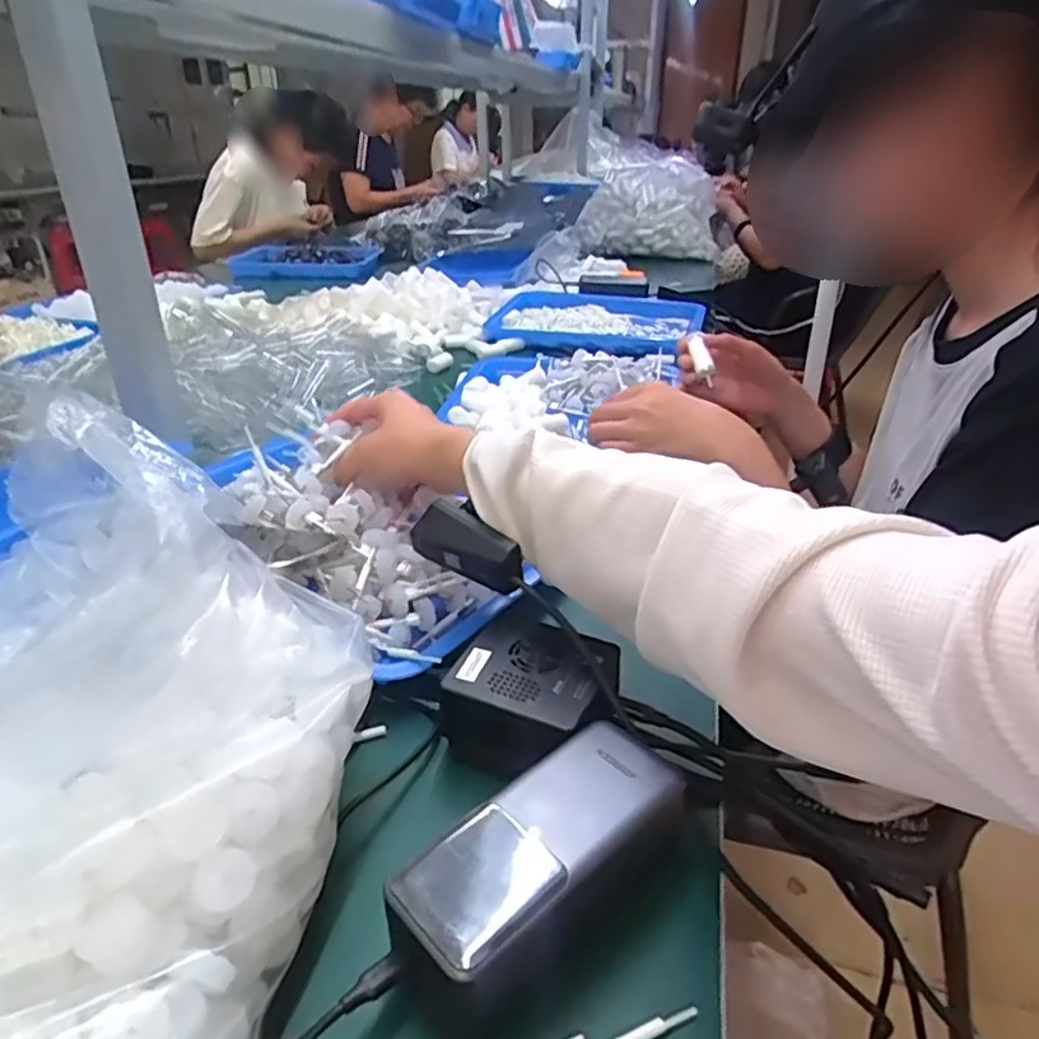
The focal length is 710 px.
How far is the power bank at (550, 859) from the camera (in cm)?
29.9
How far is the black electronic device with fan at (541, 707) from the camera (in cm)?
38.8
